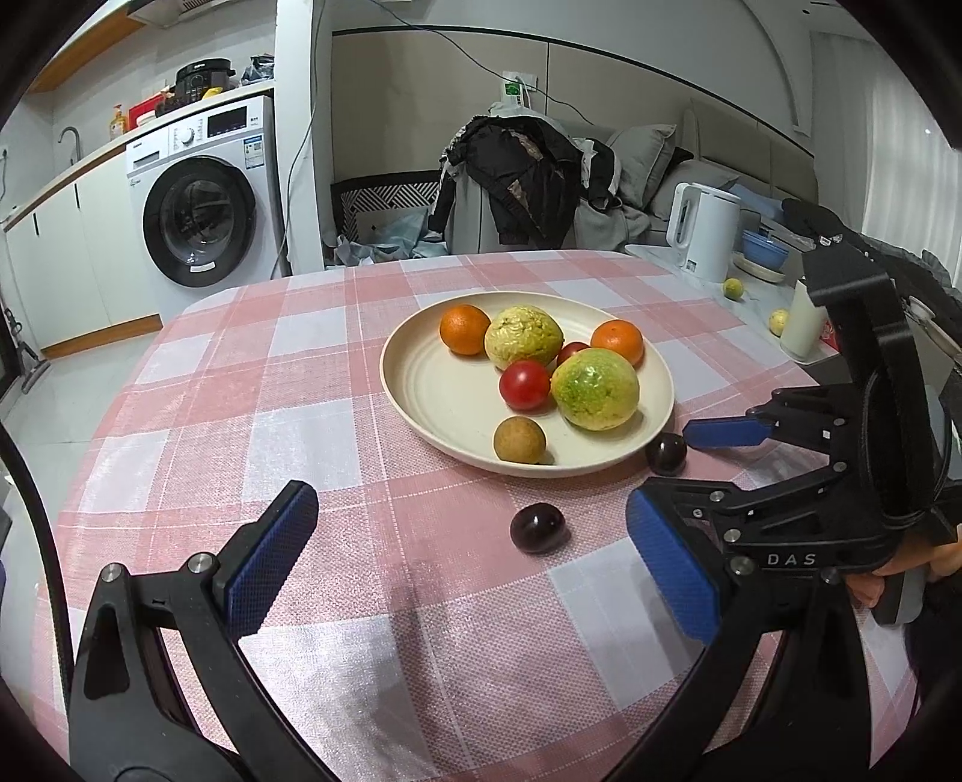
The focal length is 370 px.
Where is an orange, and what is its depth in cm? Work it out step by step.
Pixel: (462, 329)
Endpoints: (457, 353), (469, 305)
Size in the image = sqrt((469 - 457)^2 + (353 - 305)^2) = 49 px
Real size: about 3.8 cm
Depth = focal length * real size / size in the image = 370 * 3.8 / 49 = 28.7 cm
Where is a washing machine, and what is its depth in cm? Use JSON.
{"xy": [202, 177], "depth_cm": 90.8}
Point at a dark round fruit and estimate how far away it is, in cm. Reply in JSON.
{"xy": [539, 530], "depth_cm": 15.3}
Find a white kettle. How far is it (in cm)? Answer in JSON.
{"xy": [703, 224], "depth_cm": 68.5}
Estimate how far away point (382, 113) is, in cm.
142.0
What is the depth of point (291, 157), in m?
1.013
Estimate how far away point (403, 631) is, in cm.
12.8
